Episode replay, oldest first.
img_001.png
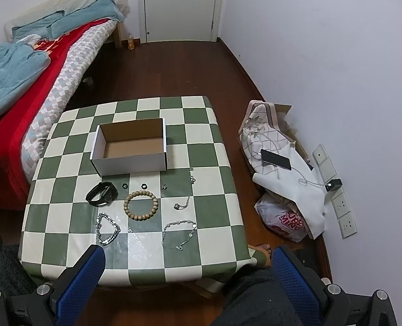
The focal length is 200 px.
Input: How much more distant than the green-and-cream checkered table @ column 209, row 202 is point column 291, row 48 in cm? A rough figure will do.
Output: 48
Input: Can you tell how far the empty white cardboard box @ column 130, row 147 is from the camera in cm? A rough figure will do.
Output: 52
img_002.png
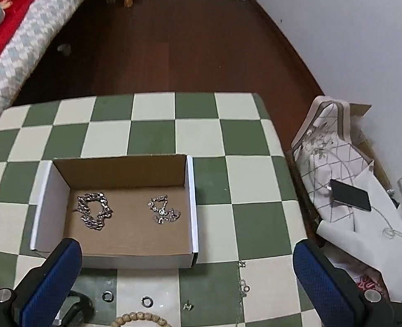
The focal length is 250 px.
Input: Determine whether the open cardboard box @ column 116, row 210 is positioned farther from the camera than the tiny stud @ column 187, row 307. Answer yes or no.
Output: yes
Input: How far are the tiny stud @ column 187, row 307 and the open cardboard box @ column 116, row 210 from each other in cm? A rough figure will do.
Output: 16
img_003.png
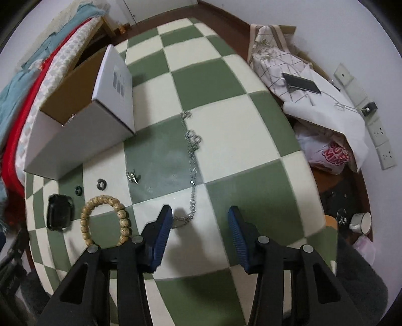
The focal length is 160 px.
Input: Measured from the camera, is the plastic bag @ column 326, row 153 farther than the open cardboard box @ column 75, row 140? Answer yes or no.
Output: yes
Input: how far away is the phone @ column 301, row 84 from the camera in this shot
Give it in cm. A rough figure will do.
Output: 40
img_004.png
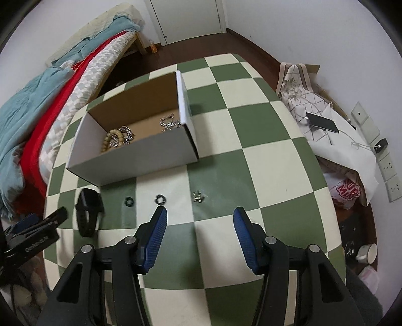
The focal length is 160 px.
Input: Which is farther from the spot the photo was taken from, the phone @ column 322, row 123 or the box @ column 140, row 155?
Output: phone
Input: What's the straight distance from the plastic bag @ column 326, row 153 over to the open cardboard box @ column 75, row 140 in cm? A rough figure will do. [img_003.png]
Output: 61
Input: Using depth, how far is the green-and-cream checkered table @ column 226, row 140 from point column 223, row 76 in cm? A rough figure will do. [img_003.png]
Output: 9
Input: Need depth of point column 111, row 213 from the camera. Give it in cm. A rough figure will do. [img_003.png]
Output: 14
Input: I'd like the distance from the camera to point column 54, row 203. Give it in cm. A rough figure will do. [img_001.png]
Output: 40
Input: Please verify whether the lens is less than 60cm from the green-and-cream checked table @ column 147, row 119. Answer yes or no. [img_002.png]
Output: yes
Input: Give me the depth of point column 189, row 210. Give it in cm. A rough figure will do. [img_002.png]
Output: 27
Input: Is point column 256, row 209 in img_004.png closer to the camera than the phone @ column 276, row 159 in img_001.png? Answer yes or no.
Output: yes
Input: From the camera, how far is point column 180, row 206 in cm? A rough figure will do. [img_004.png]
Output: 18
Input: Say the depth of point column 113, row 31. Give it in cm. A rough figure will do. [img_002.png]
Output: 147
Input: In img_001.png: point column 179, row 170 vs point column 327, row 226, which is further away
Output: point column 327, row 226
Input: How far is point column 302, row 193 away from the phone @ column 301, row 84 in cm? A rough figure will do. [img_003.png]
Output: 50
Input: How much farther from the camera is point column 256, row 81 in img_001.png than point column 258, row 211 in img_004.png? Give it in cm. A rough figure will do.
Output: 129
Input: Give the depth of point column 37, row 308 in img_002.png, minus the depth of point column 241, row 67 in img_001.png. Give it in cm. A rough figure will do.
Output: -162
